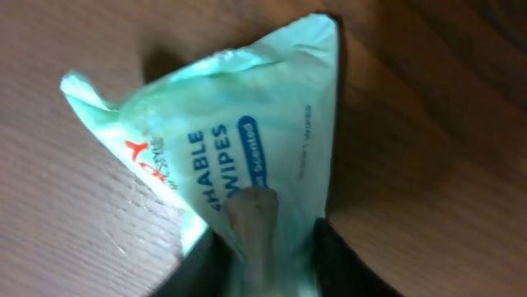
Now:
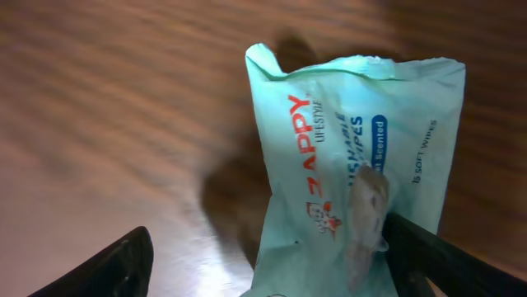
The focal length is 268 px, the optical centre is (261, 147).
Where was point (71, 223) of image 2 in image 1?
out of view
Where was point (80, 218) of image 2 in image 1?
out of view
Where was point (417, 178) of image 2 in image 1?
moved
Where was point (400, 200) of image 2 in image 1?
moved
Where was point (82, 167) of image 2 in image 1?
out of view
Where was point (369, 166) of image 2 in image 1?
moved
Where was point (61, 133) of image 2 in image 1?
out of view
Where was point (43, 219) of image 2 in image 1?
out of view
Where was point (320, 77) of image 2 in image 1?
moved
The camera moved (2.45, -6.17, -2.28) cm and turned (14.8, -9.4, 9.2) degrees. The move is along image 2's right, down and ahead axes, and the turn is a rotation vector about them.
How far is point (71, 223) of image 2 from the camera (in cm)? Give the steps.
Match in image 1: out of view, so can't triangulate
Depth by eye ≈ 13.7 cm
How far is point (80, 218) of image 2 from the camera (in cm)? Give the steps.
Match in image 1: out of view, so can't triangulate
Depth by eye ≈ 13.6 cm
